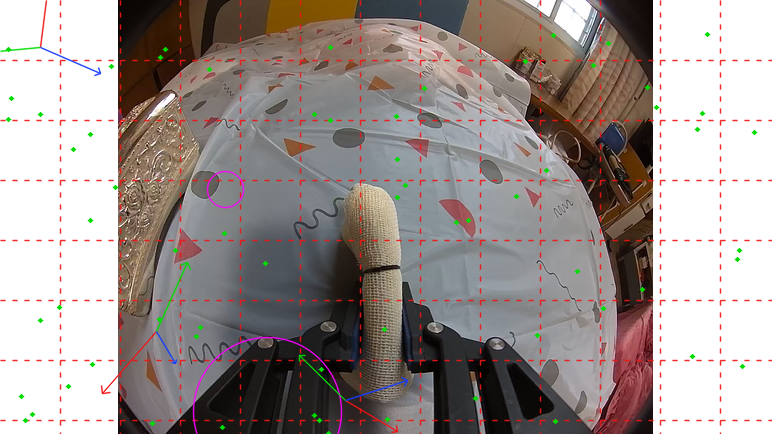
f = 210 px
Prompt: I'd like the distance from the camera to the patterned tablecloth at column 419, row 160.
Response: 180 mm

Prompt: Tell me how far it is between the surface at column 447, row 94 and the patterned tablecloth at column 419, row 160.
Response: 171 mm

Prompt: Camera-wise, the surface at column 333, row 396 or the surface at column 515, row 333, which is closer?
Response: the surface at column 333, row 396

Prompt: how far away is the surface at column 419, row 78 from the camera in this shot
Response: 218 mm

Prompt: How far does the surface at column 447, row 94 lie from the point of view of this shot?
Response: 247 mm

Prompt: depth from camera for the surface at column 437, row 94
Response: 237 mm

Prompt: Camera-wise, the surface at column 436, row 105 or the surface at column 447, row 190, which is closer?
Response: the surface at column 447, row 190

